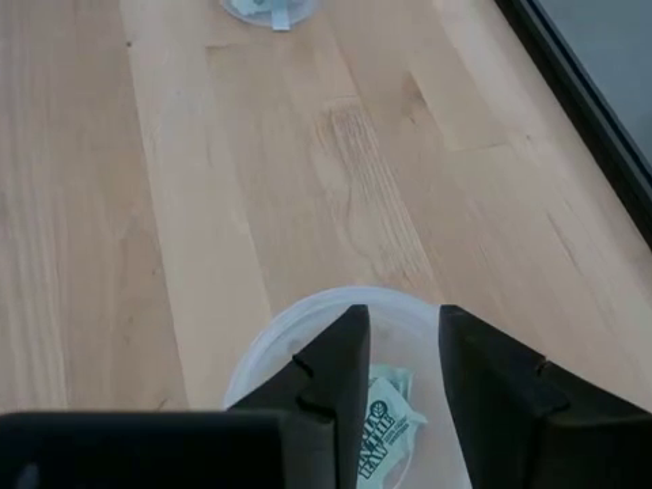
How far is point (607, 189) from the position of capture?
0.989 ft

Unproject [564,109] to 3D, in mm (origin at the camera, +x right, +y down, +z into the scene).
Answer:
(187, -106, 332)

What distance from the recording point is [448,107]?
1.034 ft

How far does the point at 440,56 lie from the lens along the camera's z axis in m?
0.339

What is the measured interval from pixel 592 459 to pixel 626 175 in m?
0.311

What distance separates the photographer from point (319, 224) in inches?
10.02

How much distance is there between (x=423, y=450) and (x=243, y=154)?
0.623ft

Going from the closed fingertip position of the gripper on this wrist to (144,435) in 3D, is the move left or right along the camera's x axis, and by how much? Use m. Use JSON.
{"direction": "left", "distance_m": 0.033}

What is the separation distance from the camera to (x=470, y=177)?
0.288 metres

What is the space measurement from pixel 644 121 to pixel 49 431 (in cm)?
197.6

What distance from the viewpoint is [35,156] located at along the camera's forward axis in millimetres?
248

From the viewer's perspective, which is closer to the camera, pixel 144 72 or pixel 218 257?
pixel 218 257

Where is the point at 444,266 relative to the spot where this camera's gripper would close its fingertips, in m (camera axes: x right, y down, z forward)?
(0.051, -0.006, 0.145)

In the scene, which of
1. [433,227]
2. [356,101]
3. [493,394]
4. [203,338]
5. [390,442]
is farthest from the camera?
[356,101]

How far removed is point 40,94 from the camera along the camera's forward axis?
0.874 feet

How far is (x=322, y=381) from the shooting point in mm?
67

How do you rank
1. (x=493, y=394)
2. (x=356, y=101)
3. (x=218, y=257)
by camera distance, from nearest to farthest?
(x=493, y=394), (x=218, y=257), (x=356, y=101)

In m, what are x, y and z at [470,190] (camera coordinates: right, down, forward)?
(0.095, -0.035, 0.283)

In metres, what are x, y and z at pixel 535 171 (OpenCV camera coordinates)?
(0.148, -0.051, 0.300)

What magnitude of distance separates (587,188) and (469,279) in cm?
12.8

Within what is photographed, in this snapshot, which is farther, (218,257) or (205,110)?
(205,110)

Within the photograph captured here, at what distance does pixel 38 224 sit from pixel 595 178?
0.349 meters

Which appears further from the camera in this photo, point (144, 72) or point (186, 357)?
point (144, 72)

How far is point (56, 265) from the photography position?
0.222 metres

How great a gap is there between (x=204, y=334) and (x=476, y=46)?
12.01 inches

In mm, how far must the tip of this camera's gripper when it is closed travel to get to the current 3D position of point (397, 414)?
109

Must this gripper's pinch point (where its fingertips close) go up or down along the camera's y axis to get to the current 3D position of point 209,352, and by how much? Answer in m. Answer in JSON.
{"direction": "down", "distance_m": 0.032}
